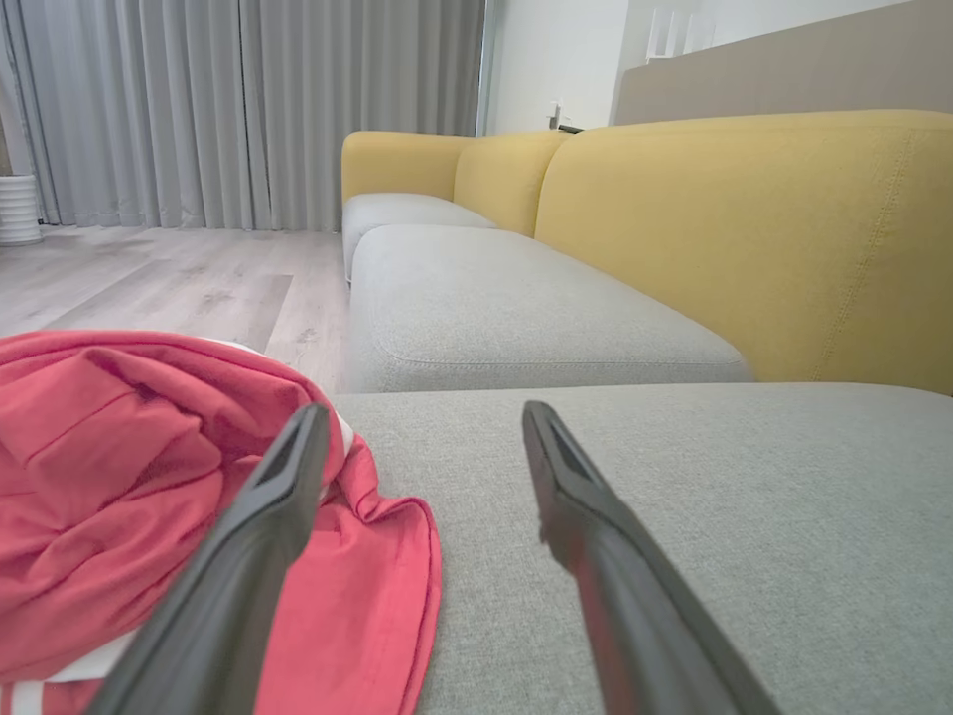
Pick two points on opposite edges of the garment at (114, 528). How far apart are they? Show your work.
Physical size: about 12.3 cm
Edges: (114, 332), (114, 640)
Size in pixels = 640 - 332 = 308 px
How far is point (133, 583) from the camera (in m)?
0.168
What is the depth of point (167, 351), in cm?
22.0
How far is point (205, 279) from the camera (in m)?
2.114
